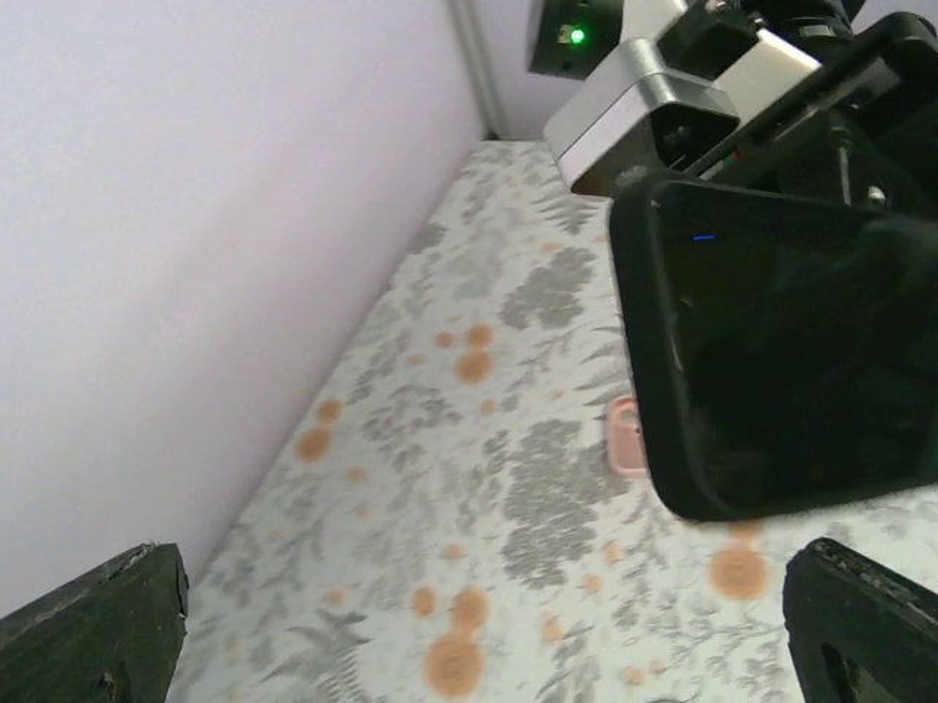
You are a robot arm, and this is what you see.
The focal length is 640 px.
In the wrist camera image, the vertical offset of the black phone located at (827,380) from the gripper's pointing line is 0.7cm up.
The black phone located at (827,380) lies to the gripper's right.
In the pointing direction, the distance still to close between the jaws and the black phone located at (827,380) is 5.2cm.
